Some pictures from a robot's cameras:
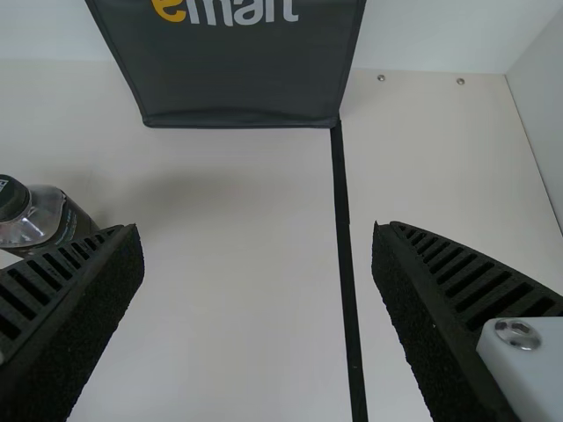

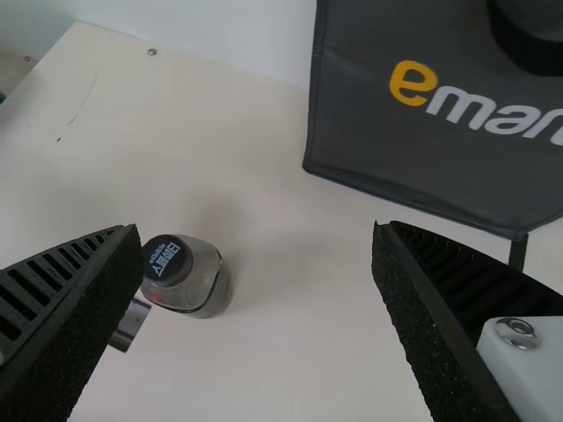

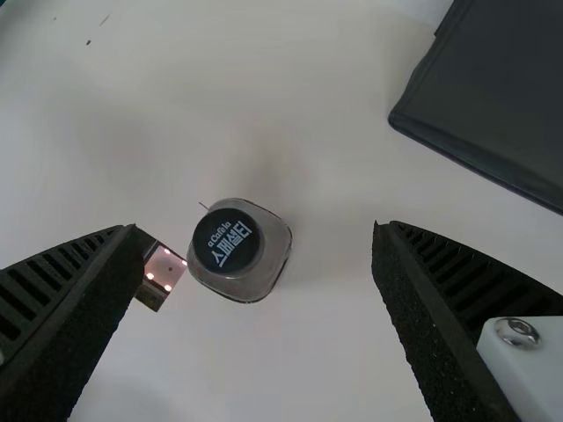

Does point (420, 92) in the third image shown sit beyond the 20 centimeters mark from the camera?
yes
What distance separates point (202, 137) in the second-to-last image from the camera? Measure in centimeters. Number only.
50.2
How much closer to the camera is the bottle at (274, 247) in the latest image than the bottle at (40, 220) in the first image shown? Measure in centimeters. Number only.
9.1
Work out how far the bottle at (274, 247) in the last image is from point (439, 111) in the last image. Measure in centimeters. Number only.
21.1
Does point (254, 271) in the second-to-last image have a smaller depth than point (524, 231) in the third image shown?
no
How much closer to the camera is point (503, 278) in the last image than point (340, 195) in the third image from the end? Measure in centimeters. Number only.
40.8
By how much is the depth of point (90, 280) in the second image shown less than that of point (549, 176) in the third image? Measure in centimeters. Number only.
22.5
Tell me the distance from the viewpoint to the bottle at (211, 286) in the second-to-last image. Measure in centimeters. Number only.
30.7
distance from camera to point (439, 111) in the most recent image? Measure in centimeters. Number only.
32.0
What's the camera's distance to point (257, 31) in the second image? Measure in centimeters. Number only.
47.5
